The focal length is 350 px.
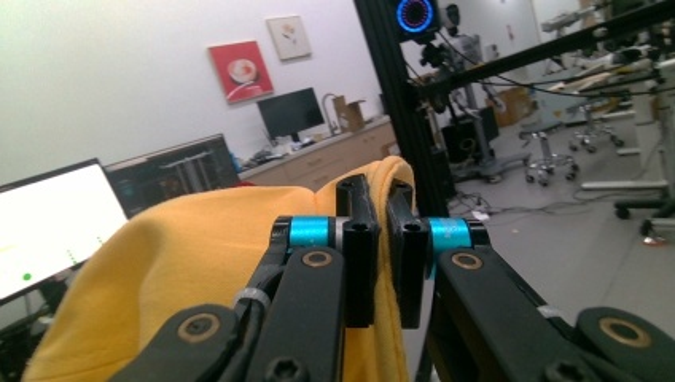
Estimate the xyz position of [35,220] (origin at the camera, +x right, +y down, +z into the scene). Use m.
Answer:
(-1.054, 0.105, 1.197)

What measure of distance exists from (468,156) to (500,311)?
3.756 metres

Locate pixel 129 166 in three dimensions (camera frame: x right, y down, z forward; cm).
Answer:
(-90.4, -10.5, 149.4)

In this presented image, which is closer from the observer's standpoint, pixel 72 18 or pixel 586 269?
pixel 586 269

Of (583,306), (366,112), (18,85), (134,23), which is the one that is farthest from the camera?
(366,112)

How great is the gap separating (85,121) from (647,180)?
3703 millimetres

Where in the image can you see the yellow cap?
(198,263)

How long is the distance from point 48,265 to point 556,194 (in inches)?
112.41

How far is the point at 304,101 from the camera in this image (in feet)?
10.895

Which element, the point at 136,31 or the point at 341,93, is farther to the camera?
the point at 341,93

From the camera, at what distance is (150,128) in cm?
267.8

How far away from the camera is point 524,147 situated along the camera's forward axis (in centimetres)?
352.6

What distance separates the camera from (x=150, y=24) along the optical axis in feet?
8.930

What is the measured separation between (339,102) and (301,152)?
0.670m

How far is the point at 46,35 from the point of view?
7.665 feet

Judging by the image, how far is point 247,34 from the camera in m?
3.197

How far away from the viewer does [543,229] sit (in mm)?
2041

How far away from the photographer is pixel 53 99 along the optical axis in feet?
7.661
